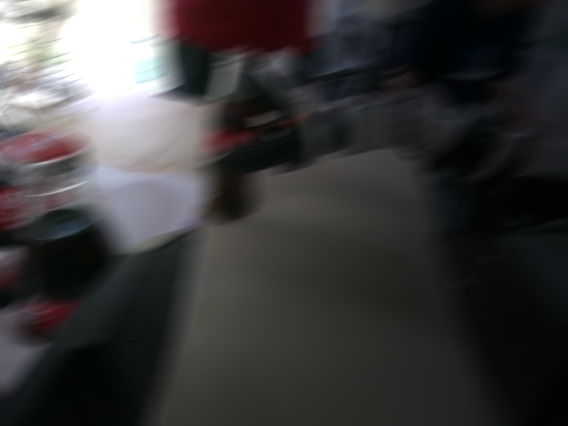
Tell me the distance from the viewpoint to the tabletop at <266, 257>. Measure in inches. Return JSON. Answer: {"answer_in": 14.2}
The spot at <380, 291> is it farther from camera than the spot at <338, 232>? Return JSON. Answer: {"answer": false}
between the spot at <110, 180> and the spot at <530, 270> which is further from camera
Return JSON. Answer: {"answer": "spot at <110, 180>"}
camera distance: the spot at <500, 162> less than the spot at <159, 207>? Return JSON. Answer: {"answer": false}
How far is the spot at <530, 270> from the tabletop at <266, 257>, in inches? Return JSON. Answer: {"answer_in": 11.9}
